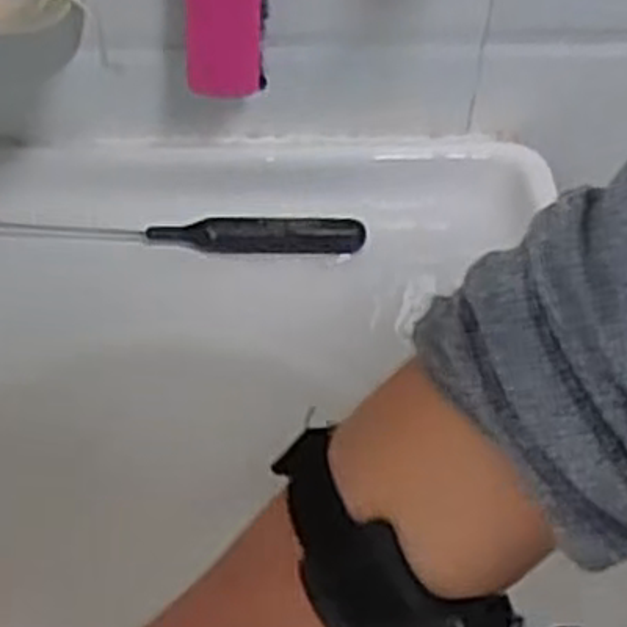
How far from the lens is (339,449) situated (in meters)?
0.349

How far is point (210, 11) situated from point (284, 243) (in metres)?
0.144

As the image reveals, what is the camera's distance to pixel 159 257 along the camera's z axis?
0.632 meters

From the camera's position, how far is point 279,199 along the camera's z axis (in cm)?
63.6

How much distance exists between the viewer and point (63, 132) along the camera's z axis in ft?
2.064

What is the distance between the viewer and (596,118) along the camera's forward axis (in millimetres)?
664

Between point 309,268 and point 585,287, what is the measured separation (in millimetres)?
349

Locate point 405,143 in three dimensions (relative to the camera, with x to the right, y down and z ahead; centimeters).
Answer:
(5.5, -10.2, 65.3)

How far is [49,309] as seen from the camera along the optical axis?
2.062 feet

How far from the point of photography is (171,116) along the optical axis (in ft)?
2.075

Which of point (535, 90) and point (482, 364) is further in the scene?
point (535, 90)

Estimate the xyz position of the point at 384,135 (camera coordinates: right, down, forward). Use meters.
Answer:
(0.043, -0.107, 0.651)

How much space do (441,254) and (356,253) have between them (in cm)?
4.9

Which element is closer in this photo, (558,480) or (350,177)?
(558,480)

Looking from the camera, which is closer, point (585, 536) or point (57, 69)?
point (585, 536)

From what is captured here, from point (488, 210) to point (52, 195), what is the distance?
0.254 metres

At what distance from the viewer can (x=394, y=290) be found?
63.6 centimetres

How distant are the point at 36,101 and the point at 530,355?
405 millimetres

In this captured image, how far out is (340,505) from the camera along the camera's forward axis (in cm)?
35.1

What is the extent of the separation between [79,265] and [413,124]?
214 mm

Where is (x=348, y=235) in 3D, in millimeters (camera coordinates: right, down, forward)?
(20, -45, 634)
